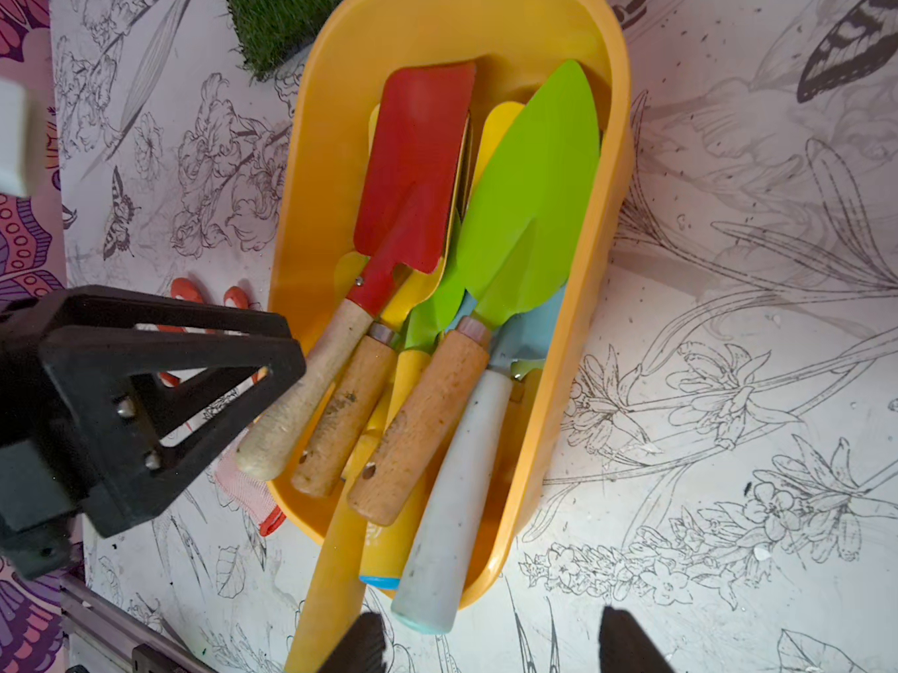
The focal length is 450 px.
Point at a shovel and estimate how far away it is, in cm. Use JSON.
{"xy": [523, 224], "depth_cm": 20.2}
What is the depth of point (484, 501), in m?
0.18
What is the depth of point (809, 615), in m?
0.18
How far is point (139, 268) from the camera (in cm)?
43.5
